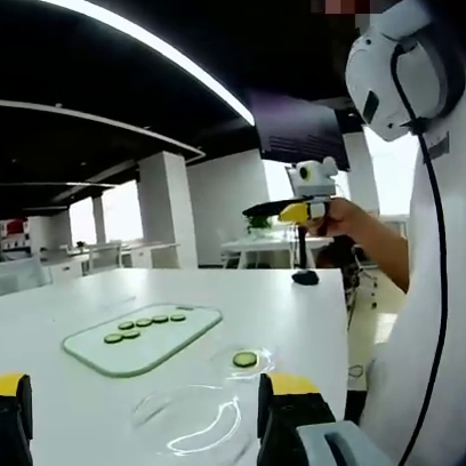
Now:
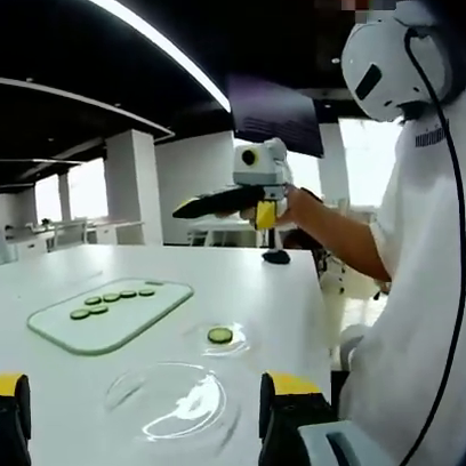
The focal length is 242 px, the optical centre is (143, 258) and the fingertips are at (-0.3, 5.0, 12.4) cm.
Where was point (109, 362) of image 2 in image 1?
[138, 384]
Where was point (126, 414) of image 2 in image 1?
[151, 431]
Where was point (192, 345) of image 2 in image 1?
[218, 369]
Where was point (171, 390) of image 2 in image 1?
[194, 410]
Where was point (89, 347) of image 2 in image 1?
[121, 370]
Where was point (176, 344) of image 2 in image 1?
[203, 367]
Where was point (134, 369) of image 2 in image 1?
[161, 390]
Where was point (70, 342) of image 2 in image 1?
[103, 364]
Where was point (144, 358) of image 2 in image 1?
[172, 380]
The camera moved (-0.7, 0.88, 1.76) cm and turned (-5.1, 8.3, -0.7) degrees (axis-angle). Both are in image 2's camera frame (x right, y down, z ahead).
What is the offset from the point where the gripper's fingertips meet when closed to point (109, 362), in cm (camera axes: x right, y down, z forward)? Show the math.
Match in image 1: (138, 384)
Lens distortion: too large to triangulate
Estimated depth ≈ 25.8 cm
Right of the camera ≈ -3.9 cm
Down from the camera ≈ 12.0 cm
Offset = (right, down, depth) − fingertips = (-3.9, 12.0, 25.8) − (-0.3, 5.0, 12.4) = (-3.6, 7.0, 13.4) cm
Between the fingers? no
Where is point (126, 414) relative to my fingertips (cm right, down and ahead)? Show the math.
Match in image 1: (151, 431)
Lens distortion: too large to triangulate
Estimated depth ≈ 17.7 cm
Right of the camera ≈ -1.5 cm
Down from the camera ≈ 13.4 cm
Offset = (right, down, depth) − fingertips = (-1.5, 13.4, 17.7) − (-0.3, 5.0, 12.4) = (-1.2, 8.4, 5.3) cm
Between the fingers? no
